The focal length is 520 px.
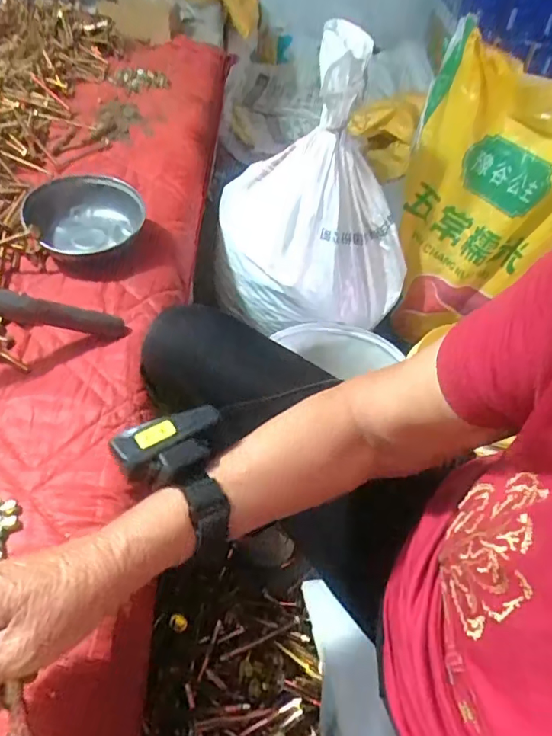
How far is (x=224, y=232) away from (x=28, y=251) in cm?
31.7

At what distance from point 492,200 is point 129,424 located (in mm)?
645

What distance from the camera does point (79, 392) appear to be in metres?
0.499

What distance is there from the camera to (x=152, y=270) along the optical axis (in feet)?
2.027

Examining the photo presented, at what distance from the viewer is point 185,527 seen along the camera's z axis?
1.034ft

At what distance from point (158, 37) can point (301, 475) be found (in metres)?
1.356

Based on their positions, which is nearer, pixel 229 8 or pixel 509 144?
pixel 509 144

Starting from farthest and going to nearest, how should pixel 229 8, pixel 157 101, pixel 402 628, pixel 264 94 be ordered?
pixel 264 94 → pixel 229 8 → pixel 157 101 → pixel 402 628

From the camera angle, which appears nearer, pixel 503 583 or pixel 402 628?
pixel 503 583

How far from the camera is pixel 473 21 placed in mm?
787

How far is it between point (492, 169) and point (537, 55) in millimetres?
1720

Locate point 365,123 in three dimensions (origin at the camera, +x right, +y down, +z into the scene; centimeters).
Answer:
(29.3, -80.1, 171.2)

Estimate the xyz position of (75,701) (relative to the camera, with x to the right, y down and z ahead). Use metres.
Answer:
(-0.131, 0.218, 0.342)

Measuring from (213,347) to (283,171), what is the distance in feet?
1.253

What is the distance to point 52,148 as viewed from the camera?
2.768ft

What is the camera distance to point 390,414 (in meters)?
0.356

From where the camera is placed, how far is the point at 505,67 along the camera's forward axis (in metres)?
0.742

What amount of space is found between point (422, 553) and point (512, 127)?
71.3 centimetres

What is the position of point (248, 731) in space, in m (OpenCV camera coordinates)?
(-0.027, 0.370, 0.532)

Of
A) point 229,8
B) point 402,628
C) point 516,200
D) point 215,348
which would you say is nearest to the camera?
point 402,628

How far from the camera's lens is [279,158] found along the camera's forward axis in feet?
2.619

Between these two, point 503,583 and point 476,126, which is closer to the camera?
point 503,583

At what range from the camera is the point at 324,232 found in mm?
790
